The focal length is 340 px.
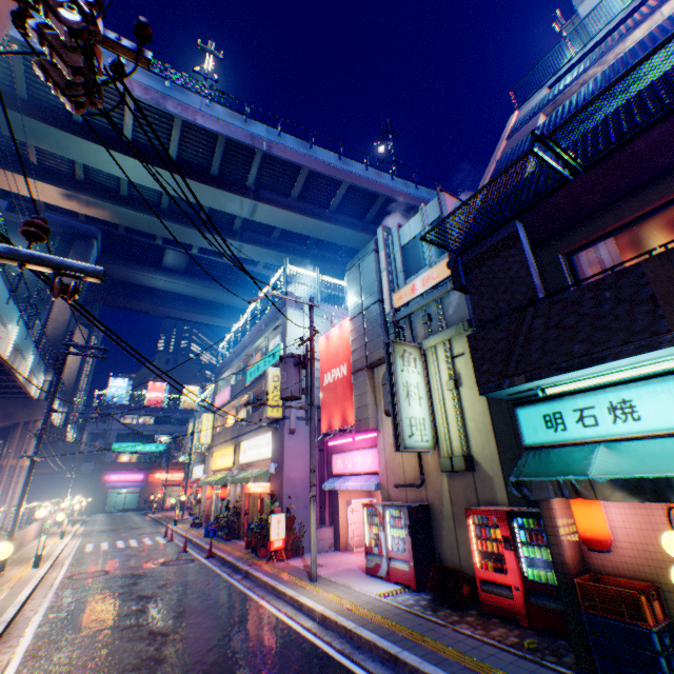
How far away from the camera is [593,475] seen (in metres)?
4.88

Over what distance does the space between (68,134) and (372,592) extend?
28.6 metres

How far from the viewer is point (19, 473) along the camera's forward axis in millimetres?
23797

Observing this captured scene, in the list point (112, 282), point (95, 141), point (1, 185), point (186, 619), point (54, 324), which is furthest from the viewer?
point (112, 282)

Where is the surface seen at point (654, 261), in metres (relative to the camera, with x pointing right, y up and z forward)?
(4.18, 0.99, 4.44)

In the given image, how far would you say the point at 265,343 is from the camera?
21.0m

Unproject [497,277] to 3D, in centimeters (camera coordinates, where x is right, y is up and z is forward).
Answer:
(312, 116, 655)

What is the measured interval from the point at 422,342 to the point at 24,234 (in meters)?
10.6

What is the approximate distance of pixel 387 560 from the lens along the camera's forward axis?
10227 mm

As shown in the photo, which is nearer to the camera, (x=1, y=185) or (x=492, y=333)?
(x=492, y=333)

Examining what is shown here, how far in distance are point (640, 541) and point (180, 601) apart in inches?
438

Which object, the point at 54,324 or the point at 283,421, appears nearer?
the point at 283,421

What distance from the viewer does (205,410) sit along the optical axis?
45.2 metres

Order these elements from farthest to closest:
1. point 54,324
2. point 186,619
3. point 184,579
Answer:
point 54,324, point 184,579, point 186,619

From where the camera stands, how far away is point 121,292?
41312 mm

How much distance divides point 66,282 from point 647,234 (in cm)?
3743

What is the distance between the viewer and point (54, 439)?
35.4 m

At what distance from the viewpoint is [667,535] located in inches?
150

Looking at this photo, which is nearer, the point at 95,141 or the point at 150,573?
the point at 150,573

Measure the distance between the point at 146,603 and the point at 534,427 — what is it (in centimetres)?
1133

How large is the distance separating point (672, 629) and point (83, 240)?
40.8m

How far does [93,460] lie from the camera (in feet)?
172

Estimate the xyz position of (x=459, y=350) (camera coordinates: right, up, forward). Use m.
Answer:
(3.80, -0.41, 10.45)
